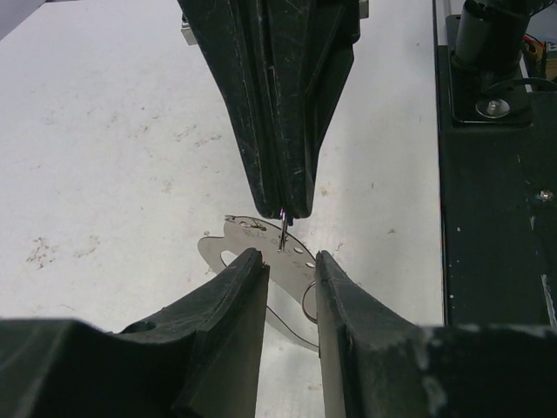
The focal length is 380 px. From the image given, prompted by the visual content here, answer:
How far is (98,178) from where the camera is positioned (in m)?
0.403

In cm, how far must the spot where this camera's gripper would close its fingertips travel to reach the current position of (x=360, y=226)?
16.9

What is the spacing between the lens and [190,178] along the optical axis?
37.6 centimetres

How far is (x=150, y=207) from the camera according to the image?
0.363 metres

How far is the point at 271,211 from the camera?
12.9cm

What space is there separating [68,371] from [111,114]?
1.607ft

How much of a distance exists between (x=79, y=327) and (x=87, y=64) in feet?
2.048

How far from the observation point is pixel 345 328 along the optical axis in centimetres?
7.1

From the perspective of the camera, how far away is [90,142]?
1.455ft

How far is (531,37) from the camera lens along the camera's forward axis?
1.355 ft

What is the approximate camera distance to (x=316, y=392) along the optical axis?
0.775 ft

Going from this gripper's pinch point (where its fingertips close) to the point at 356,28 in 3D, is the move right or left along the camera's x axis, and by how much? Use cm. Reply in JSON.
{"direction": "right", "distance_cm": 2.8}

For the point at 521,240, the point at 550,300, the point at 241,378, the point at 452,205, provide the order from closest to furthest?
the point at 241,378 < the point at 550,300 < the point at 521,240 < the point at 452,205

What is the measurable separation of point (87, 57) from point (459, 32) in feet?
1.679

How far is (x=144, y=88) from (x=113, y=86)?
0.048 metres

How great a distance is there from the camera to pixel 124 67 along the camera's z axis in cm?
53.5

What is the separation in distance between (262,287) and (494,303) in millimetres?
191

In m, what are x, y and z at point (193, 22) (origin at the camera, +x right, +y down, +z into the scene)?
(-0.024, -0.054, 0.111)

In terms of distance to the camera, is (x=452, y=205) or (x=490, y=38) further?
(x=490, y=38)

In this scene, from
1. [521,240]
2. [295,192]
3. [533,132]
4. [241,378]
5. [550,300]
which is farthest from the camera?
[533,132]

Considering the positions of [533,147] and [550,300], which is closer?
[550,300]

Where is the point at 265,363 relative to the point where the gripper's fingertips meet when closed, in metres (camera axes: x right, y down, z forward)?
(-0.012, 0.086, 0.105)

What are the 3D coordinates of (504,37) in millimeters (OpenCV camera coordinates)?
(213, -161, 341)

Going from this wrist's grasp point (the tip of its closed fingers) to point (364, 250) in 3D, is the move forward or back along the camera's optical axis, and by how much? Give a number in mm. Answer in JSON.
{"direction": "forward", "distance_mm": 142}

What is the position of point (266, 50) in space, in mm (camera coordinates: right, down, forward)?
(-3, -46, 110)

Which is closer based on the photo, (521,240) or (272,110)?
(272,110)

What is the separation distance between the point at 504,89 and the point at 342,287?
35.4cm
